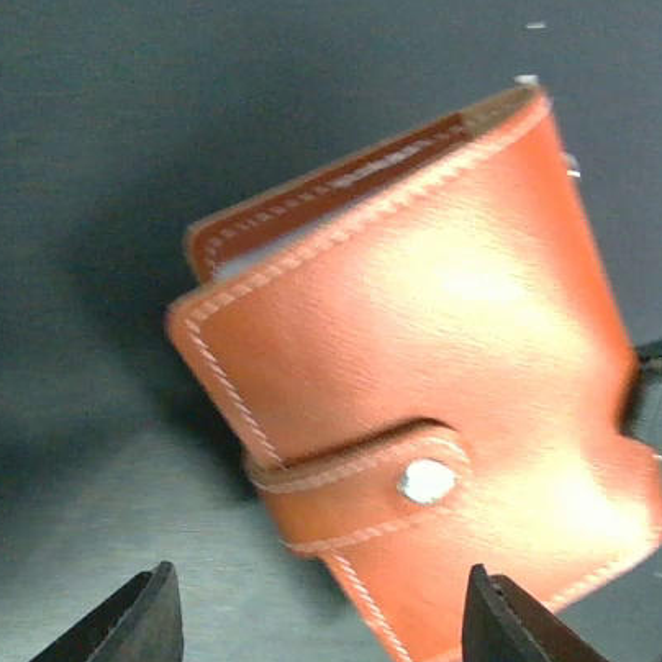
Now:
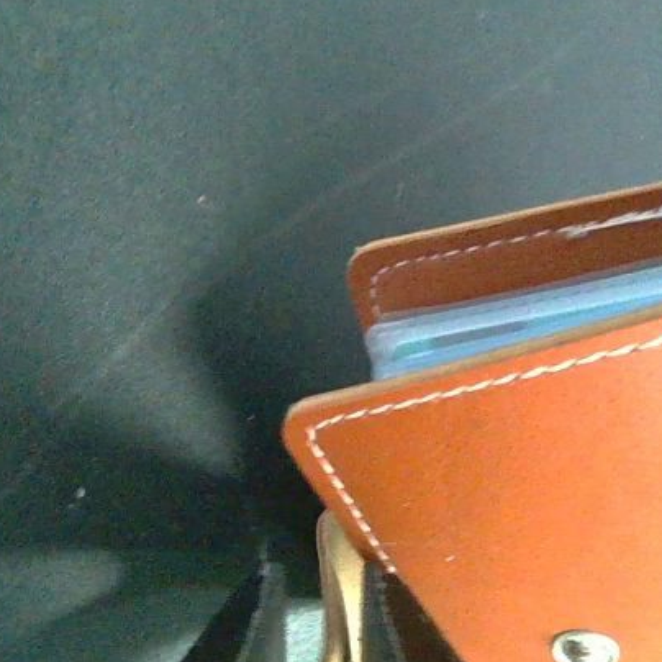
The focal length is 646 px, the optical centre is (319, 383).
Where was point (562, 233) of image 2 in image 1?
moved
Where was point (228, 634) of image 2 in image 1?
on the gripper
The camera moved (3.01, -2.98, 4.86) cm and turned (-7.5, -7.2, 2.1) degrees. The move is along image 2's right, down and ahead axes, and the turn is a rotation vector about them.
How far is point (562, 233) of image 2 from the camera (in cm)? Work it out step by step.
In image 1: it moved, so can't triangulate
Depth by eye ≈ 7.8 cm
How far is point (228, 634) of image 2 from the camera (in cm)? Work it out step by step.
In image 1: it moves with the camera, so can't triangulate
Depth by eye ≈ 7.1 cm
